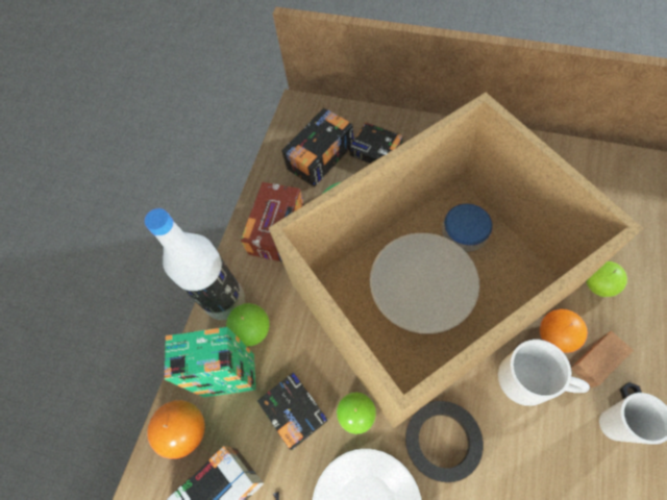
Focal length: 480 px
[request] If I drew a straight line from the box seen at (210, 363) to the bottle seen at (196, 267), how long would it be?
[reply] ~13.4 centimeters
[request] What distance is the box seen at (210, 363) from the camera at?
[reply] ~64.2 centimeters
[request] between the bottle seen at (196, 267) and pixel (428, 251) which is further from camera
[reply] pixel (428, 251)
